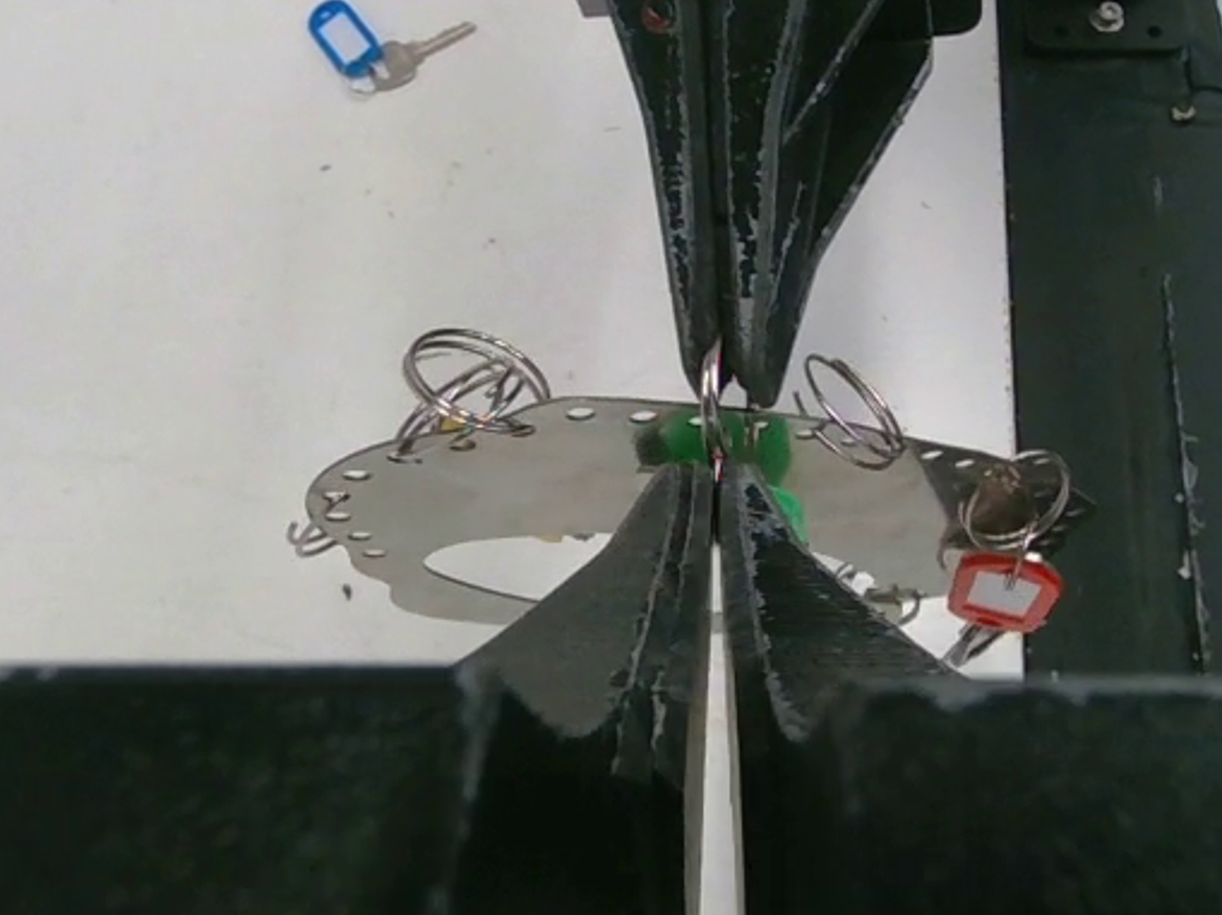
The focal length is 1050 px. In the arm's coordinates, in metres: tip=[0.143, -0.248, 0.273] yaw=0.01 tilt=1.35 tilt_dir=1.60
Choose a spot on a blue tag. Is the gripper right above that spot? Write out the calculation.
Blue tag: at (349, 44)
Where the gripper would land: (775, 728)
Offset right in the image ≈ -0.190 m
Offset up in the image ≈ 0.295 m
Image right, in the arm's axes = (cos(yaw), sin(yaw)) = (cos(0.01), sin(0.01)) = (1.000, 0.010)
Image up, in the arm's axes = (-sin(yaw), cos(yaw)) = (-0.010, 1.000)
Move = offset right × image right + offset up × image up = -0.190 × (1.000, 0.010) + 0.295 × (-0.010, 1.000) = (-0.193, 0.293) m
Target = tip + move = (0.143, -0.248) + (-0.193, 0.293) = (-0.050, 0.045) m
Length of the move = √((-0.193)² + 0.293²) = 0.351 m
Lined up (within 0.02 m)? 0.351 ≥ 0.02, so no
